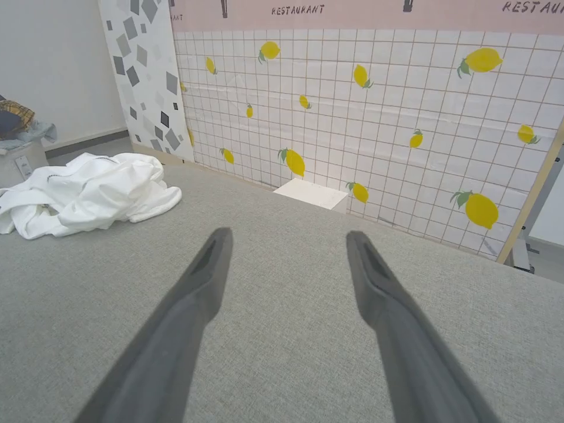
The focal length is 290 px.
Checking: how far is the garment at column 79, row 197 from my camera right now? (in cm) Just the number.

36.6

Pixel column 276, row 264 — depth? (in cm) Just the number.

33.9

Of pixel column 512, row 56 and pixel column 415, row 136, which one is farther from the camera?

pixel column 415, row 136

For this photo, is pixel column 331, row 111 or pixel column 78, row 135 closer to the camera?

pixel column 331, row 111

At what distance from the camera does pixel column 249, row 69 appear? (in cm) Just the number.

99.1

